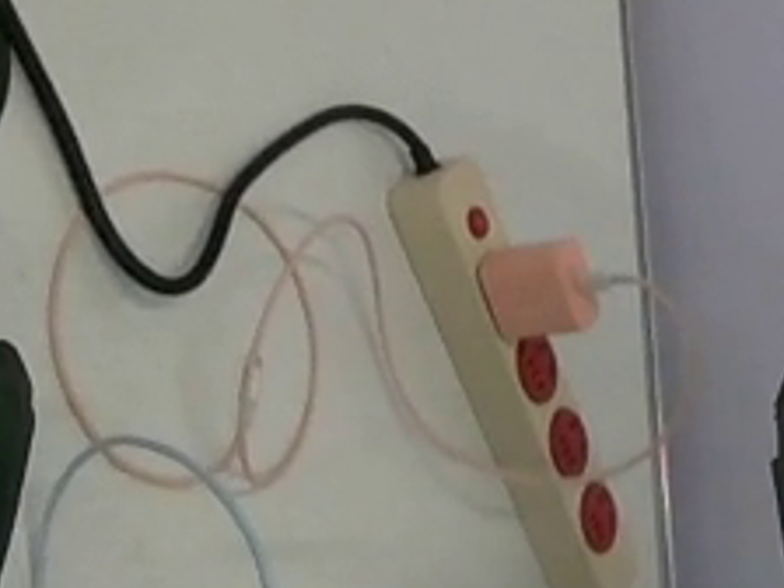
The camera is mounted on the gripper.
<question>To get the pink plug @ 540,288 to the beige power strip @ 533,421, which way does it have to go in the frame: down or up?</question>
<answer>Down.</answer>
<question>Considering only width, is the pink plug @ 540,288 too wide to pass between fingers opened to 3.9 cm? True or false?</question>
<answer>True.</answer>
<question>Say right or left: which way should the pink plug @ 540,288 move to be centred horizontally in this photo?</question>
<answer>Left.</answer>
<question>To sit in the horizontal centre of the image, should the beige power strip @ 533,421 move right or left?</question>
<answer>Left.</answer>
